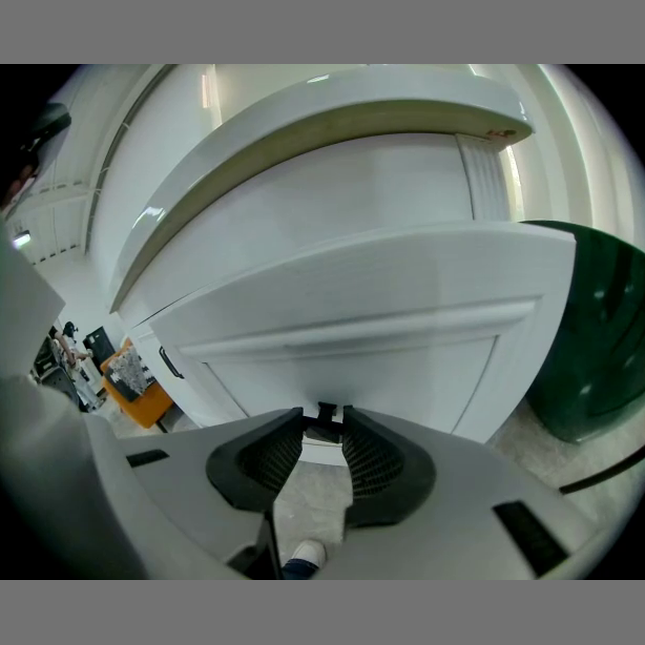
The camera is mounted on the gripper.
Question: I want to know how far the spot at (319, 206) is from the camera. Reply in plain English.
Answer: Estimated at 13 cm.

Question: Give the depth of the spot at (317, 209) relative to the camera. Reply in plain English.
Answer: 13 cm, roughly.

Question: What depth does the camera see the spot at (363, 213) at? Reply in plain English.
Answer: It's 12 cm away.

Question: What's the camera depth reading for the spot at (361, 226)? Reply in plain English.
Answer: 13 cm, roughly.

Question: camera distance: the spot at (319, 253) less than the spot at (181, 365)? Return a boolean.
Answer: true

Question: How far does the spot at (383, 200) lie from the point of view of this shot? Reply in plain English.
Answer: It's about 11 cm away.

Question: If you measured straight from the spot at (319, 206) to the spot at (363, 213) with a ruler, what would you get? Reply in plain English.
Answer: Approximately 4 cm.

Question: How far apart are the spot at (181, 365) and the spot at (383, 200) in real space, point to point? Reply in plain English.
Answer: Straight line: 51 cm.

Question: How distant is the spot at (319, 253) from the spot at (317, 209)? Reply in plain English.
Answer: I'd say 4 cm.

